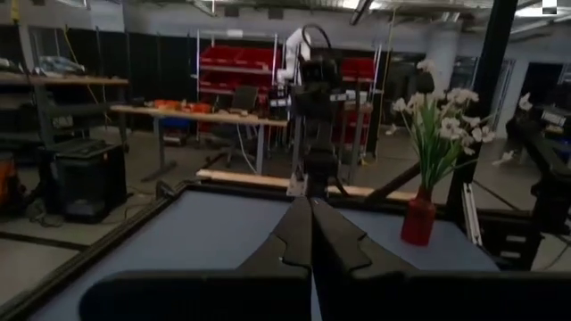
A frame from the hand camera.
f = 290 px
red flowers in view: 0
real distance the white flowers at pixel <448, 127> to point <286, 247>: 52 cm
